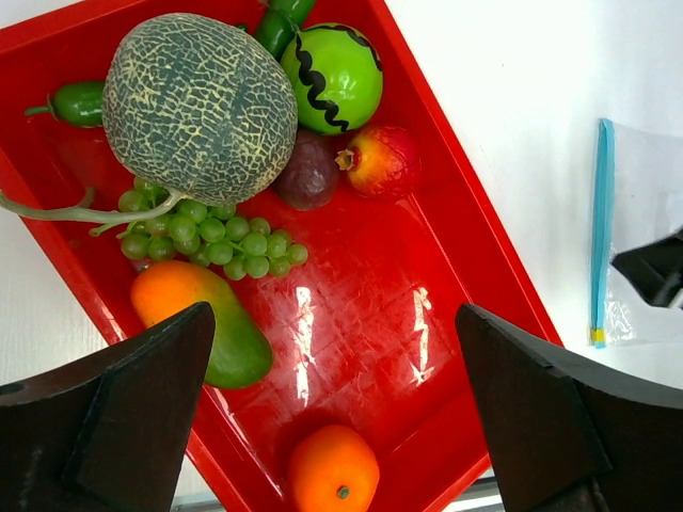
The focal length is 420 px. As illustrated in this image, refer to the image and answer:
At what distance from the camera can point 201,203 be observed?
0.299m

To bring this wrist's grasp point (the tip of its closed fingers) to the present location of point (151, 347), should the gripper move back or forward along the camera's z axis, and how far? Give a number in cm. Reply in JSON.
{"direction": "back", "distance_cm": 4.9}

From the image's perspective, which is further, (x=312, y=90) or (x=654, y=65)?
(x=654, y=65)

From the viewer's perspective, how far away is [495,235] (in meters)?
0.341

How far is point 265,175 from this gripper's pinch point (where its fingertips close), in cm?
14.1

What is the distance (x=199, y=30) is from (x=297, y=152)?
0.366ft

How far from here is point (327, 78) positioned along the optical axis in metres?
0.295

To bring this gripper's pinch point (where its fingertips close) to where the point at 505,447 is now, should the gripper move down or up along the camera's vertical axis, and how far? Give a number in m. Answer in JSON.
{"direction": "down", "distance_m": 0.030}

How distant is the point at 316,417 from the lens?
14.41 inches

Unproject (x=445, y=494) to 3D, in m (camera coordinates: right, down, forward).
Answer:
(0.080, 0.183, 0.322)

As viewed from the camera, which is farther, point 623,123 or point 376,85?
point 623,123

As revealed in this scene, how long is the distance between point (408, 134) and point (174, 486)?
0.962 feet

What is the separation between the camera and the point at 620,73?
1.611 ft

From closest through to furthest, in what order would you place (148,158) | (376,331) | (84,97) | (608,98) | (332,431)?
(148,158), (84,97), (332,431), (376,331), (608,98)

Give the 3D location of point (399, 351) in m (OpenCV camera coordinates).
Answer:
(0.053, 0.086, 0.391)

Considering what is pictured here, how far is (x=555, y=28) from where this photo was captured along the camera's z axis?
462 millimetres

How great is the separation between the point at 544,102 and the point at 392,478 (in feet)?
1.371

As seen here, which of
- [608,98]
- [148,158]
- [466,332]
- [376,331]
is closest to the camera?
[466,332]

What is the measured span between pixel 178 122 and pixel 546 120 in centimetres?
40.3

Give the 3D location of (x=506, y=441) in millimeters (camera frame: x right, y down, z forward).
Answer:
(43, 47, 108)

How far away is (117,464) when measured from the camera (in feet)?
0.278

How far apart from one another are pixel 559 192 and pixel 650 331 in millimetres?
212

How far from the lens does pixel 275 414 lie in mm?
355

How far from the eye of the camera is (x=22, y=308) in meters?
0.304

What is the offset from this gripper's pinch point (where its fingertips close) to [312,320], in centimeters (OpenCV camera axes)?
(-2.5, 3.4, 21.8)

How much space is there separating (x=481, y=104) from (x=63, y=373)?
44.2 centimetres
